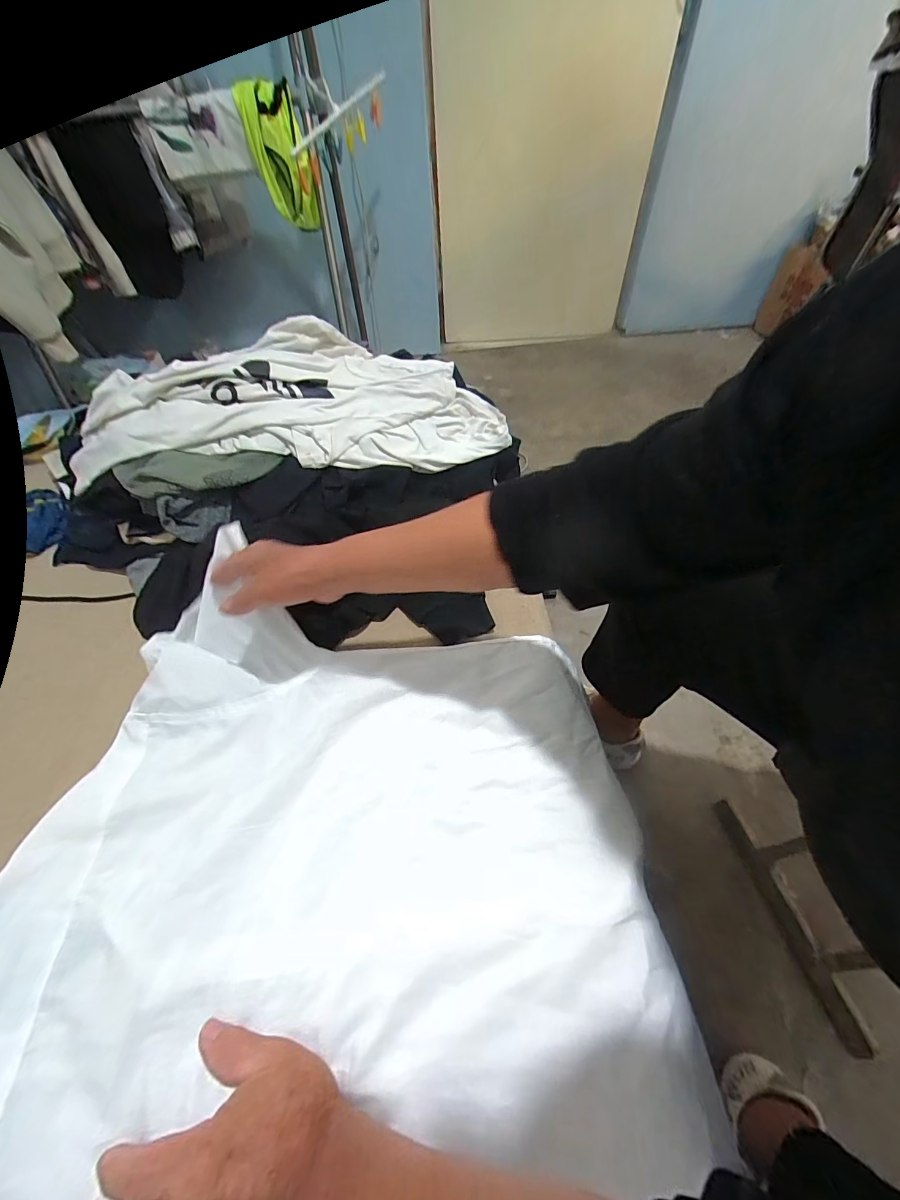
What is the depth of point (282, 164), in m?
1.00
